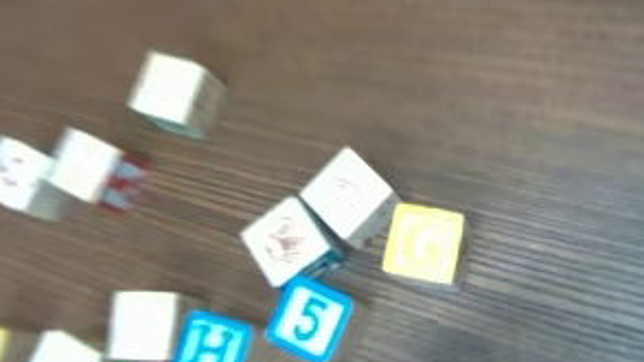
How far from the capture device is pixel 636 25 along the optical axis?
322 mm

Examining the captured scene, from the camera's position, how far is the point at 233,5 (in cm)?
39.5

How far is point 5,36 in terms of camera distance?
1.443ft

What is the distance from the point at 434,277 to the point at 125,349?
14.3cm

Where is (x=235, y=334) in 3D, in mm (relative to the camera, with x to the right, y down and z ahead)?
(-37, 66, 306)

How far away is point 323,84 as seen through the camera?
36.3cm

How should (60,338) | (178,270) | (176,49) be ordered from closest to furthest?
(60,338) → (178,270) → (176,49)

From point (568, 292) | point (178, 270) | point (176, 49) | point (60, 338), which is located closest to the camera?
point (568, 292)

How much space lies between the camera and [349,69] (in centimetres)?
36.1

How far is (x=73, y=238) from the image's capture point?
384mm

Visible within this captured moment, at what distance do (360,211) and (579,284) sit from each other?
9.9cm

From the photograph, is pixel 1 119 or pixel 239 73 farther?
pixel 1 119

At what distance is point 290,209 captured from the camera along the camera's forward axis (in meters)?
0.32

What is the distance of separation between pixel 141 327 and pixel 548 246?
0.608 ft

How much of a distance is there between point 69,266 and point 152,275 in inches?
1.98

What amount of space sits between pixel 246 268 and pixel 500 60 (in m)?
0.16

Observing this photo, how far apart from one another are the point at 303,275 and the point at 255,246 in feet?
0.08

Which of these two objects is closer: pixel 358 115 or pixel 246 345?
pixel 246 345

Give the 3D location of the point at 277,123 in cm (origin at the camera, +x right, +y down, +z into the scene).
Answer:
(-2.2, -2.9, 36.5)

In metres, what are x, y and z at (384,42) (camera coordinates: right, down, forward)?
(0.032, -0.069, 0.359)

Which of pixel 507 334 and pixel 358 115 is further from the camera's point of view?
pixel 358 115

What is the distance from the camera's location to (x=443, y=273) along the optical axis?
11.24 inches

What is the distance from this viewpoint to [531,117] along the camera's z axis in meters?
0.33
